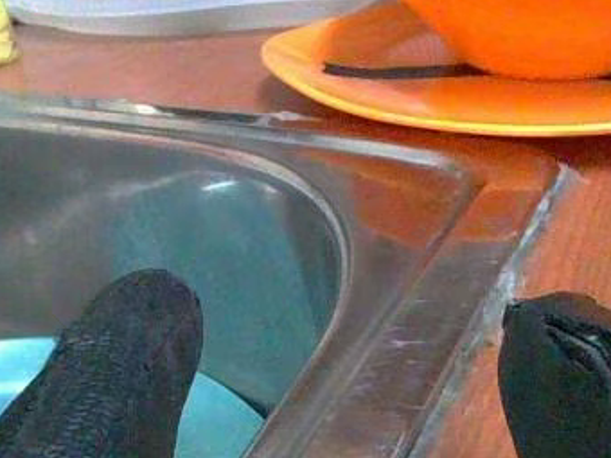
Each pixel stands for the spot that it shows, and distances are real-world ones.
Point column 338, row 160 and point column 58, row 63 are 25 centimeters apart.
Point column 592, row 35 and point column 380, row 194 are 10 centimeters apart.
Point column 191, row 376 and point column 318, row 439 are 6 centimeters apart.
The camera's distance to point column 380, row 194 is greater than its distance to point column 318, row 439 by 9 centimeters.
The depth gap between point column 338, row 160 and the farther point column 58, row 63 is 18 centimeters.
